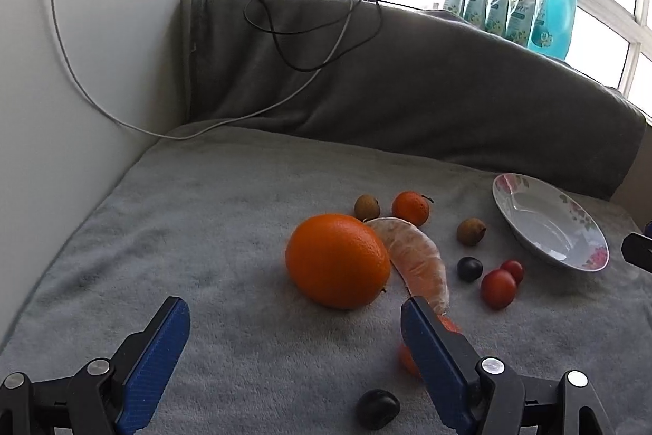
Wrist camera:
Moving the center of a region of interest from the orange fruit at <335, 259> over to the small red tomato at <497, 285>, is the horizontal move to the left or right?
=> right
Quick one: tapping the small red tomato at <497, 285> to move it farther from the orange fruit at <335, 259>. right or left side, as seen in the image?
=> left
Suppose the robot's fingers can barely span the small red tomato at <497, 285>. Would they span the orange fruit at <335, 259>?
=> no
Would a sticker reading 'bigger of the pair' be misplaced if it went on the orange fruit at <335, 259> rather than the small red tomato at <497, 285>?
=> no
